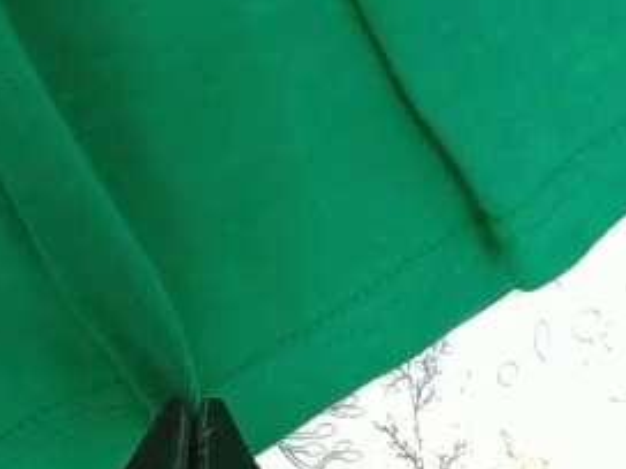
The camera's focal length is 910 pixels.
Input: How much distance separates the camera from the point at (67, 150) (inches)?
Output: 6.2
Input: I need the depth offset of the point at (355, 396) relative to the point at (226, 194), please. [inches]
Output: 1.2
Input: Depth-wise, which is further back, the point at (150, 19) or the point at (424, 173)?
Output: point at (424, 173)
